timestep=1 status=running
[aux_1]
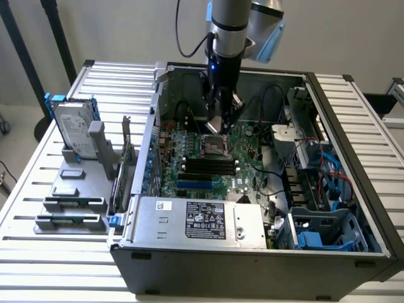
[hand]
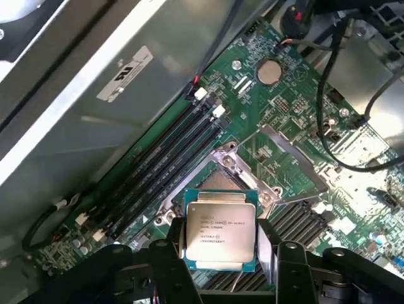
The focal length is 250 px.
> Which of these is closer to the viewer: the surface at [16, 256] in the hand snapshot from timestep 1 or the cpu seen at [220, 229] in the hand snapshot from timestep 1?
The cpu seen at [220, 229] in the hand snapshot from timestep 1.
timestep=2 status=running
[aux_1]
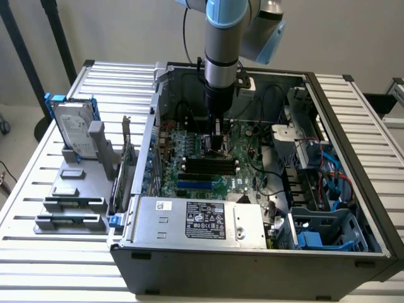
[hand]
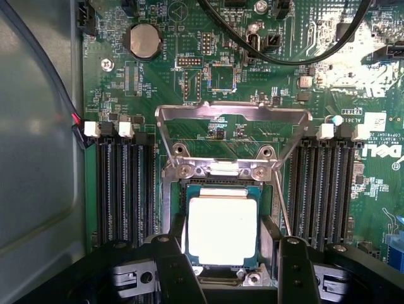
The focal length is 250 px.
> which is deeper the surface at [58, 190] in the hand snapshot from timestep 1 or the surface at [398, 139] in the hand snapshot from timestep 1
The surface at [398, 139] in the hand snapshot from timestep 1.
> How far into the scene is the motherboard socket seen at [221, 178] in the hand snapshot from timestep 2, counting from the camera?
Approximately 6.2 inches.
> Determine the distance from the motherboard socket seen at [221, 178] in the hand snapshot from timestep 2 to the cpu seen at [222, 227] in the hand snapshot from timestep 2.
Approximately 1.2 inches.
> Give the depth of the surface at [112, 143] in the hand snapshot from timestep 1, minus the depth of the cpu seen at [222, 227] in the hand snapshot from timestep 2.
1.2 inches.
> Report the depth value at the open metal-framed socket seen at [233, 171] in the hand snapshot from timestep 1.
Approximately 8.6 inches.
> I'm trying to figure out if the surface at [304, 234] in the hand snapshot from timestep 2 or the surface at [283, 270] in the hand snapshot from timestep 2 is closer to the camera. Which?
The surface at [283, 270] in the hand snapshot from timestep 2.
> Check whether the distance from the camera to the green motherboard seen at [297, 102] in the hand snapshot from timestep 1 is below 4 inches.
No.
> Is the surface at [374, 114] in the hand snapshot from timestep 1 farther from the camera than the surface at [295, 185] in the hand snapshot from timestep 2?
Yes.
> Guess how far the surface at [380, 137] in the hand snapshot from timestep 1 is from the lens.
Approximately 8.5 inches.
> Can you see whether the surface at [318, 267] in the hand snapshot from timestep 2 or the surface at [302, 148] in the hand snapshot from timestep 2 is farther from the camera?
The surface at [302, 148] in the hand snapshot from timestep 2.
